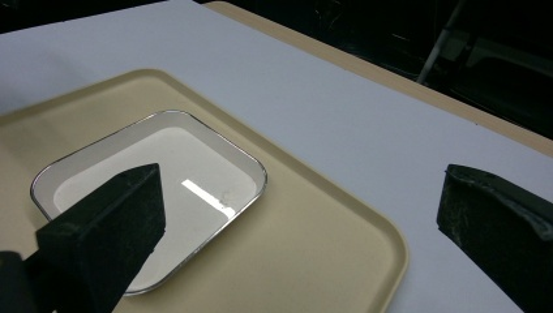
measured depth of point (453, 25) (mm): 1342
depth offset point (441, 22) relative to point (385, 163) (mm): 1294
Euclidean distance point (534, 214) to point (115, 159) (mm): 298
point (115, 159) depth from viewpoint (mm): 272
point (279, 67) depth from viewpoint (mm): 433
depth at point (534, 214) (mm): 61
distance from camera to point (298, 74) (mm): 423
